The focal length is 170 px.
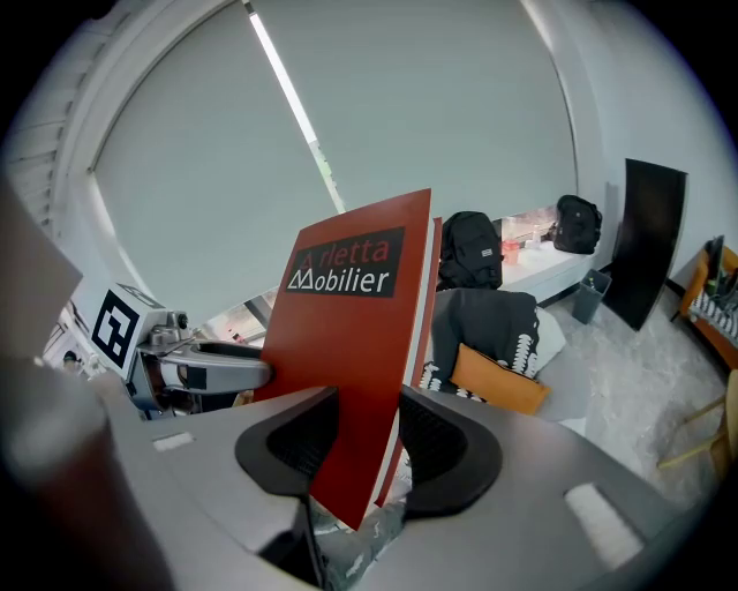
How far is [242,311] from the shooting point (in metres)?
1.285

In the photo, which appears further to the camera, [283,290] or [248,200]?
[248,200]

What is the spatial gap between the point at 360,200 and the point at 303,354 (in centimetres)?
82.6

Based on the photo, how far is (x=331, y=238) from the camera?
158 mm

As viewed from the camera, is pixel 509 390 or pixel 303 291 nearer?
pixel 303 291

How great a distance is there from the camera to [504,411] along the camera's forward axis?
0.058m

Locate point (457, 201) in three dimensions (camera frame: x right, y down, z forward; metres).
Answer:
(0.463, -0.523, 0.795)

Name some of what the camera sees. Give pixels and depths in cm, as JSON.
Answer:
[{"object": "book", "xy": [352, 336], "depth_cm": 12.2}]

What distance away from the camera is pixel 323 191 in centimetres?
73.2

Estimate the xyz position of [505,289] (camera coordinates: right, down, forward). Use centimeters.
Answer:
(77.0, -6.5, 84.3)

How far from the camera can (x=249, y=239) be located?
2.661 ft

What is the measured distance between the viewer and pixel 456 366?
682 millimetres

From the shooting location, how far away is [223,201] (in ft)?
2.225

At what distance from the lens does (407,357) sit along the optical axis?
0.346 ft

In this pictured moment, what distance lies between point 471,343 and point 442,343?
0.122 m

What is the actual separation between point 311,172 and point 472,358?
106.1 cm

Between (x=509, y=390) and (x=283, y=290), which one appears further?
(x=509, y=390)

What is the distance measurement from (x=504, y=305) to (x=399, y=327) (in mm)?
722
